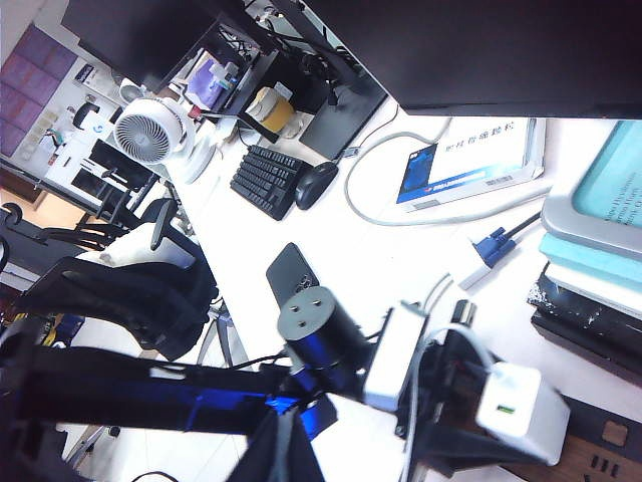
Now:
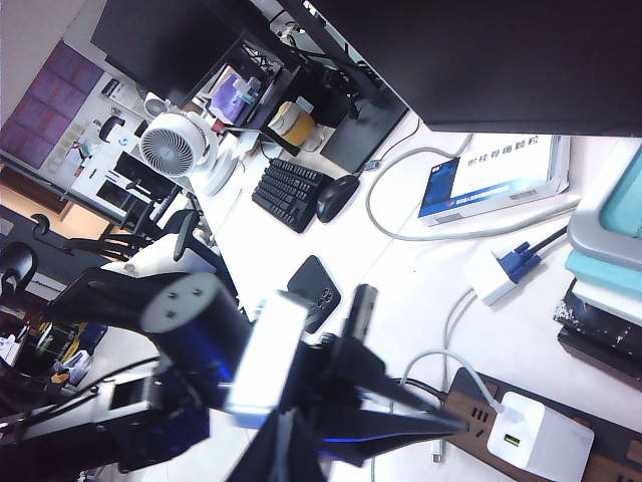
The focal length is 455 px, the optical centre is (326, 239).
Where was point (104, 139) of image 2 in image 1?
[78, 126]
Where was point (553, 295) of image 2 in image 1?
[527, 279]
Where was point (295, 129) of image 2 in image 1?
[273, 115]
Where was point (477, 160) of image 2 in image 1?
[455, 146]
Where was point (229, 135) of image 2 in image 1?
[206, 121]
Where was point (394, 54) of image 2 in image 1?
[369, 34]
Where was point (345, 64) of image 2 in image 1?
[323, 49]
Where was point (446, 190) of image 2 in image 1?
[424, 176]
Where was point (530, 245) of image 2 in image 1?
[505, 230]
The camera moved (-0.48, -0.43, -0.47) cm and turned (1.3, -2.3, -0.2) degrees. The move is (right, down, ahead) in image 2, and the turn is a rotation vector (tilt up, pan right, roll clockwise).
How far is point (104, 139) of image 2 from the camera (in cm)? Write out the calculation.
In image 1: (78, 126)
Lens distortion: small
With the camera's turn undone = (78, 126) rotated by (-1.3, 2.3, 0.2) degrees = (103, 138)
Shift in x = 103 - 104 = -1 px, too small to triangulate
Estimated depth ≈ 360.7 cm
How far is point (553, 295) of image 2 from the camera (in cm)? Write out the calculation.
In image 1: (527, 279)
Lens distortion: small
With the camera's turn undone = (527, 279) rotated by (-1.3, 2.3, 0.2) degrees = (550, 291)
Shift in y = 291 - 295 = -4 px, too small to triangulate
Estimated depth ≈ 45.6 cm
